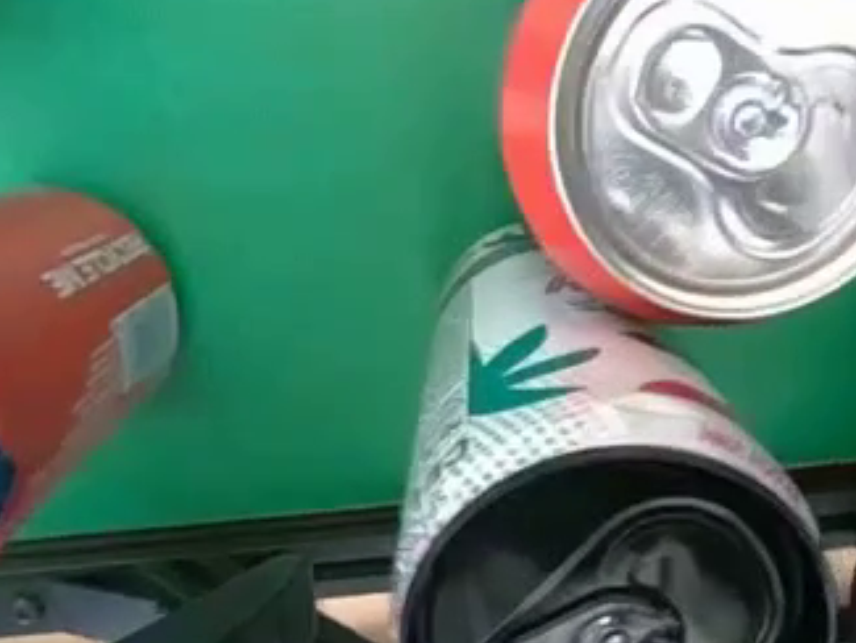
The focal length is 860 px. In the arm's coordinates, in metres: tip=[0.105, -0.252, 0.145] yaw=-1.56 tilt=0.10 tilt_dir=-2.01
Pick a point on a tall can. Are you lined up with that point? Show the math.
Tall can: at (617, 602)
Spot straight below the gripper: (583, 573)
Offset right in the picture ≈ 0.005 m
Offset up in the picture ≈ -0.004 m
Picture right, in the arm's axes = (cos(yaw), sin(yaw)) = (cos(-1.56), sin(-1.56)) = (0.011, -1.000)
Picture up, in the arm's axes = (-sin(yaw), cos(yaw)) = (1.000, 0.011)
Move = offset right × picture right + offset up × picture up = 0.005 × (0.011, -1.000) + (-0.004) × (1.000, 0.011) = (-0.004, -0.005) m
New position = tip + move = (0.105, -0.252) + (-0.004, -0.005) = (0.101, -0.257) m
Distance to move = √((-0.004)² + (-0.005)²) = 0.006 m
Lined up (within 0.02 m)? 0.006 < 0.02, so yes
